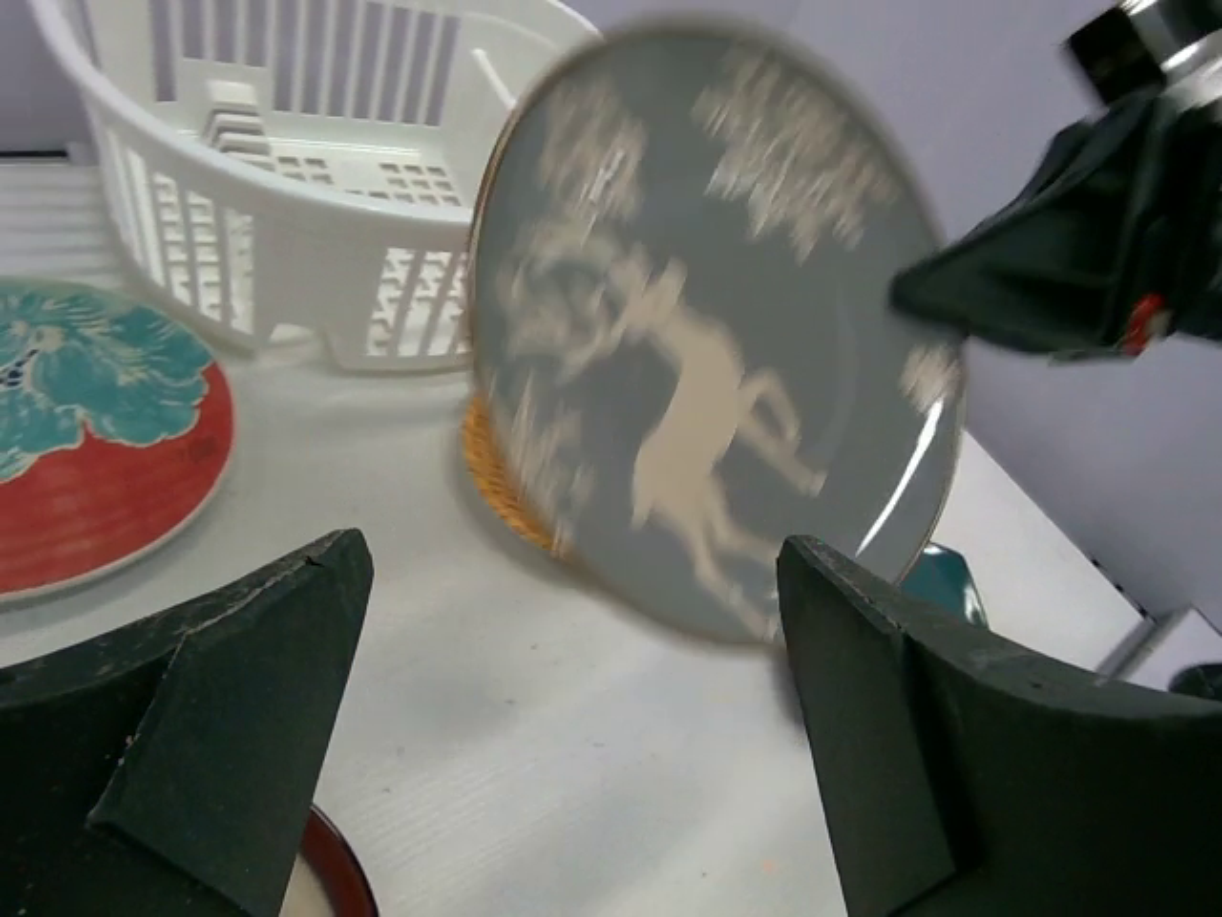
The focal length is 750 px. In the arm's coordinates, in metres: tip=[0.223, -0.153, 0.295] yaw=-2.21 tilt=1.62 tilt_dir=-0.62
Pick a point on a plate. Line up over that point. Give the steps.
Plate: pixel (707, 383)
Going straight down, the gripper lands at: (370, 871)
Offset right in the image: about 0.055 m
Offset up in the image: about 0.102 m
Image right, in the arm's axes = (cos(yaw), sin(yaw)) = (cos(-2.21), sin(-2.21)) = (-0.597, -0.803)
Image up, in the arm's axes = (-sin(yaw), cos(yaw)) = (0.803, -0.597)
Move = offset right * image right + offset up * image up = 0.055 * (-0.597, -0.803) + 0.102 * (0.803, -0.597) = (0.049, -0.105) m
New position = tip + move = (0.223, -0.153) + (0.049, -0.105) = (0.272, -0.258) m
Length of the move = sqrt(0.049^2 + (-0.105)^2) = 0.116 m
Lined up already (within 0.02 m)? 0.116 >= 0.02, so no
